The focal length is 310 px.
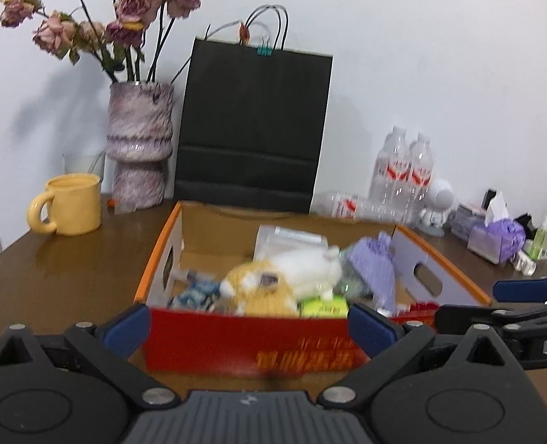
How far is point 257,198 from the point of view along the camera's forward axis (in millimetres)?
562

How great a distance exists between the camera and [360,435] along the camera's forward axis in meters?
0.046

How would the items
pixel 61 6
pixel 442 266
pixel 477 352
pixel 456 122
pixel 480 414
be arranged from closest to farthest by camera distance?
pixel 480 414 < pixel 477 352 < pixel 442 266 < pixel 61 6 < pixel 456 122

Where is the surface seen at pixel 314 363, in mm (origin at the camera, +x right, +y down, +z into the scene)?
(35, 114, 231)

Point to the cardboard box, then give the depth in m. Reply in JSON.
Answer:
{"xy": [252, 346], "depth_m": 0.213}

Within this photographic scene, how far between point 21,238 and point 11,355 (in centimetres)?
43.3

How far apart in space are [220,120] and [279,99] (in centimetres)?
10.9

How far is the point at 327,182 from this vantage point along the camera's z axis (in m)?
0.695

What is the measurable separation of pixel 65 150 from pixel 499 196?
103.3cm

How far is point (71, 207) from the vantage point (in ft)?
1.287

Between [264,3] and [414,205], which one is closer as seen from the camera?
[264,3]

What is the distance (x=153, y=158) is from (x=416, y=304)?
477mm

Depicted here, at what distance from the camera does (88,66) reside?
540mm

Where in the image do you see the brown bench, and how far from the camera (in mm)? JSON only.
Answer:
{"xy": [58, 275], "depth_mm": 307}

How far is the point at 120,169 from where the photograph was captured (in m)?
0.530

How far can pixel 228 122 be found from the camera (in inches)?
20.36

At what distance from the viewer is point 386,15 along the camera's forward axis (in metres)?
0.563

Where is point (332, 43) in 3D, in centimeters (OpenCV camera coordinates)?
(13.5, -38.8, 58.3)

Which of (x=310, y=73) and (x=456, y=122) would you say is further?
(x=456, y=122)
